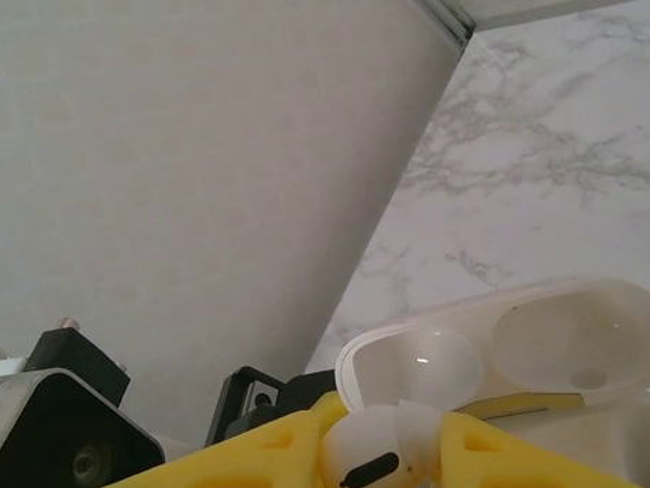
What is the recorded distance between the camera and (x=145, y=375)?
0.662m

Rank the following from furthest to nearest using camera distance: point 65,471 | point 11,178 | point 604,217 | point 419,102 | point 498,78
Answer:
point 419,102
point 498,78
point 11,178
point 604,217
point 65,471

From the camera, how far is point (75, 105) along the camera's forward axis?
57.6 cm

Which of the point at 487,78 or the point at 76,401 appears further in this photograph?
the point at 487,78

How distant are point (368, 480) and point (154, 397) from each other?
64.3cm

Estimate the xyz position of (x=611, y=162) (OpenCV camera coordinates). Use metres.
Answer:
(0.267, -0.076, 0.495)

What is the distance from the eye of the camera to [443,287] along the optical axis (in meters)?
0.589

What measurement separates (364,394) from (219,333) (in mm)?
616

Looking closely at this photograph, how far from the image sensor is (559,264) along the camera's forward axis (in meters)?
0.490

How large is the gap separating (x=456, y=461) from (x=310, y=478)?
0.063 ft

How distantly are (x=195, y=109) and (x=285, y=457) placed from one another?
0.612 metres

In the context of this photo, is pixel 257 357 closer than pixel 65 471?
No

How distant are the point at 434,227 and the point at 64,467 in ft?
1.849

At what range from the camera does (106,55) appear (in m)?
0.583

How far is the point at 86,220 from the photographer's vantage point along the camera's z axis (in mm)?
600

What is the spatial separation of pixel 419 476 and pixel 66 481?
0.071 m

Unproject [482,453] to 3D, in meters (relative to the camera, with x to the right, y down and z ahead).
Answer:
(0.021, 0.028, 0.074)

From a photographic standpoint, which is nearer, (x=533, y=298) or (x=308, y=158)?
(x=533, y=298)

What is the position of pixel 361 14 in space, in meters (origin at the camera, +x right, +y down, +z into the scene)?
(0.050, -0.310, 0.741)

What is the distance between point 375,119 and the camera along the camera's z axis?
78.1cm

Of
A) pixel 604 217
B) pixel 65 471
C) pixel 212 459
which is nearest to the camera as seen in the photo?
pixel 212 459

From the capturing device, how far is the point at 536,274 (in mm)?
504

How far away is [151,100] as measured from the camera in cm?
61.4
